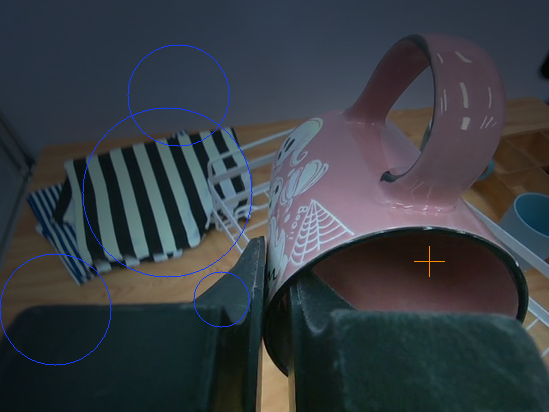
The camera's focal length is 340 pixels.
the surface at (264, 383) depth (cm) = 6.9
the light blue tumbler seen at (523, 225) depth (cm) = 40.9
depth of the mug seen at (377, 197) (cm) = 10.1
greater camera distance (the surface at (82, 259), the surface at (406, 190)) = surface at (82, 259)
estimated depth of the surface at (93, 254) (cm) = 44.2
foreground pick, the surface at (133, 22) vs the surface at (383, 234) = surface at (383, 234)
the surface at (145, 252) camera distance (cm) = 46.6
